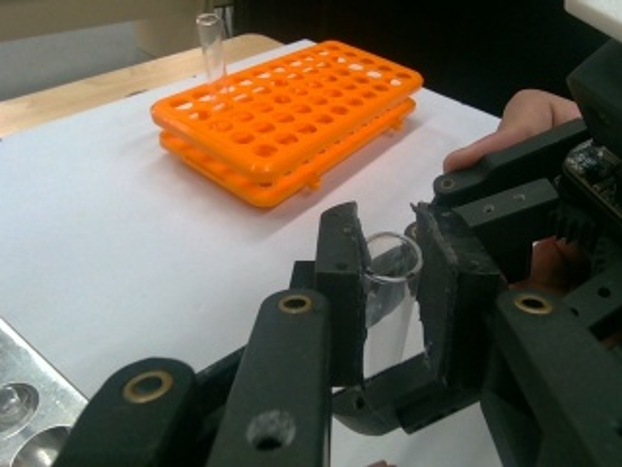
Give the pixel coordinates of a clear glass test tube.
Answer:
(389,300)

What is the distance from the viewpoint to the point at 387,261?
4.35 inches

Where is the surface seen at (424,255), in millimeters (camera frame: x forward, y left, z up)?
(100, -28, -5)

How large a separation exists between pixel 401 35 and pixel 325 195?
3.103ft

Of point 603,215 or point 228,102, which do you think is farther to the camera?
point 228,102

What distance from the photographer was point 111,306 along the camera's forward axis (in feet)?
0.840

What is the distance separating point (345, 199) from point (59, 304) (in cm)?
20.8

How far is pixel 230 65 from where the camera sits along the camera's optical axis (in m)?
0.515

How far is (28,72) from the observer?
1.870 m

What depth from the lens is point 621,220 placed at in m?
0.109

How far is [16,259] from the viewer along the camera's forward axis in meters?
0.276

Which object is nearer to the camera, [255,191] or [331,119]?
[255,191]

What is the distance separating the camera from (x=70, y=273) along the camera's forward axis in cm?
27.2

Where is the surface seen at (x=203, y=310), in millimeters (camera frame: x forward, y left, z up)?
(258, 64, -46)

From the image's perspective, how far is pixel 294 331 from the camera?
67mm

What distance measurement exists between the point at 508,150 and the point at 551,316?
0.097 m

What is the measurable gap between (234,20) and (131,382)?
157.0 centimetres

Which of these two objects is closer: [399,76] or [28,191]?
[28,191]
